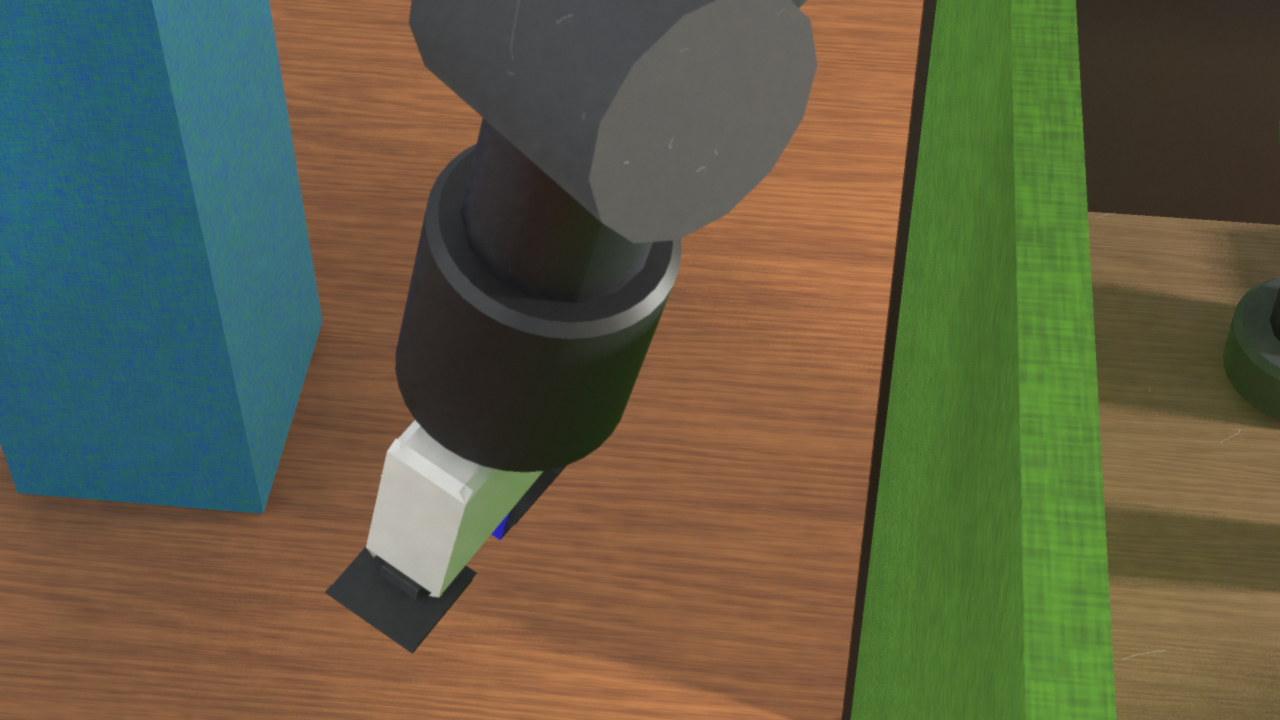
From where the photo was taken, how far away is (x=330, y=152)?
238.4cm

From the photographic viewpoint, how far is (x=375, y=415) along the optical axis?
6.890ft

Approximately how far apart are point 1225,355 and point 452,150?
1.414m

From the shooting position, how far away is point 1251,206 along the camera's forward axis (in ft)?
4.404

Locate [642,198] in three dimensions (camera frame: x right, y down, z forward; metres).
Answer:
(0.001, -0.037, 0.467)

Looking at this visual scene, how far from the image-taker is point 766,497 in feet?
6.633

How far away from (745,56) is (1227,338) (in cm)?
70.2

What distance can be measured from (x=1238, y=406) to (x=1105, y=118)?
28.4 cm

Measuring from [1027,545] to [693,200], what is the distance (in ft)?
0.376

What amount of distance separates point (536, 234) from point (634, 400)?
5.272 ft

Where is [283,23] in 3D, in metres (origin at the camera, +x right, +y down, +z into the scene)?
(-0.441, -0.417, 2.553)

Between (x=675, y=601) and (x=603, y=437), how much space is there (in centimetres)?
136.6

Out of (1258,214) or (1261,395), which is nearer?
(1261,395)

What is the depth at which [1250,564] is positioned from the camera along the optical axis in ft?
3.317

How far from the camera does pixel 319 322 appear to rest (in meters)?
2.175

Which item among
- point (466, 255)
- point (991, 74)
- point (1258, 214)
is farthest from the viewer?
point (1258, 214)

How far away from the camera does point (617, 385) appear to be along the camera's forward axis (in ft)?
1.836

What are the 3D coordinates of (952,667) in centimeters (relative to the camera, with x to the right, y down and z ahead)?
(10.1, 10.0, 66.9)

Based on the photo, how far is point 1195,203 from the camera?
134.6 cm

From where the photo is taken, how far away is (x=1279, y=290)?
1.061 metres

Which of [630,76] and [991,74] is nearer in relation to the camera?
[630,76]

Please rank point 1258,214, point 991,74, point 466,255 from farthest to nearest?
point 1258,214 → point 991,74 → point 466,255
